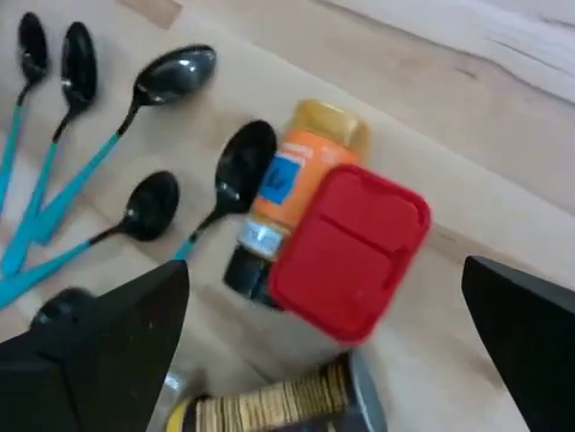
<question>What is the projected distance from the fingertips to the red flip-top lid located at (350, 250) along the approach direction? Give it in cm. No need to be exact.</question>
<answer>4 cm</answer>
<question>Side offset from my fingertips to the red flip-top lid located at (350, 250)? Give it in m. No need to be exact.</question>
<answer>right by 0.01 m</answer>
